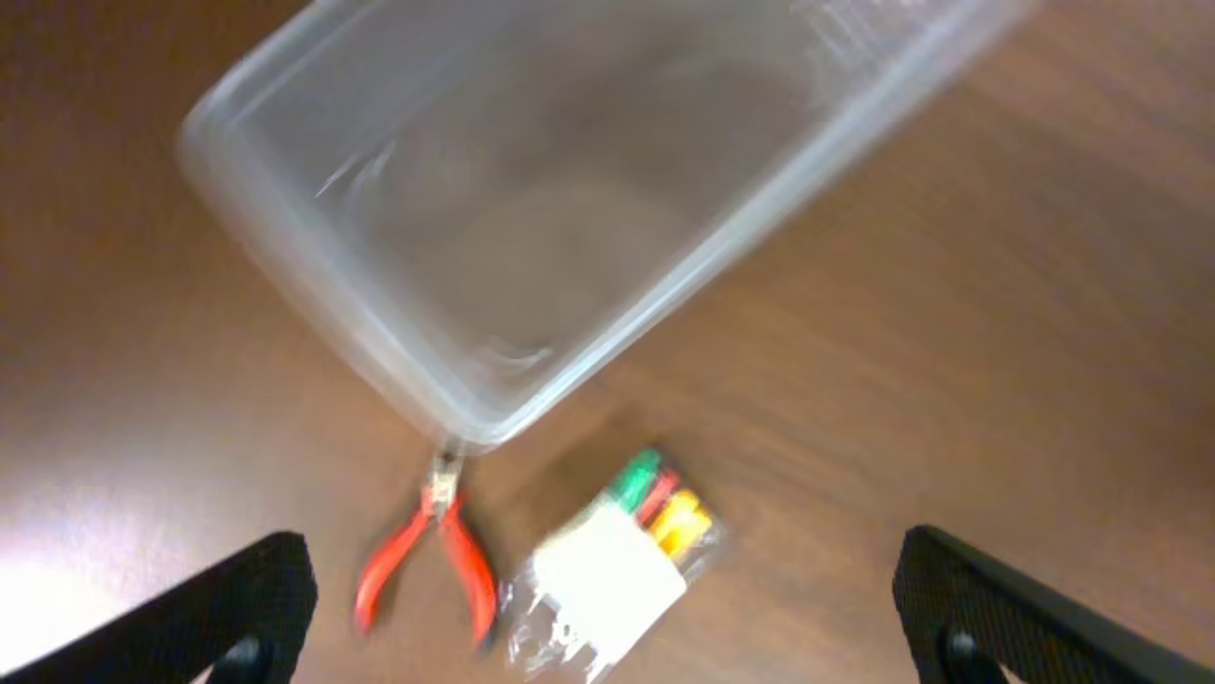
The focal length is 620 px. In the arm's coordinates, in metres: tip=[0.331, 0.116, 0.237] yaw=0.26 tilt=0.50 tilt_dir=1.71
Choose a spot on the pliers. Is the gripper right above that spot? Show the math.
Pliers: at (441, 504)
Spot straight below the gripper: (577, 420)
Error right in the picture: about -0.074 m
Error up in the picture: about -0.045 m
Picture right, in the arm's axes = (cos(yaw), sin(yaw)) = (cos(0.26), sin(0.26)) = (0.966, 0.257)
Picture up, in the arm's axes = (-sin(yaw), cos(yaw)) = (-0.257, 0.966)
Move = error right * picture right + error up * picture up = -0.074 * (0.966, 0.257) + (-0.045) * (-0.257, 0.966) = (-0.060, -0.062) m
Goal = tip + move = (0.331, 0.116) + (-0.060, -0.062) = (0.271, 0.054) m
Length of the move = sqrt((-0.060)^2 + (-0.062)^2) = 0.086 m
Lined up (within 0.02 m)? 0.086 >= 0.02, so no
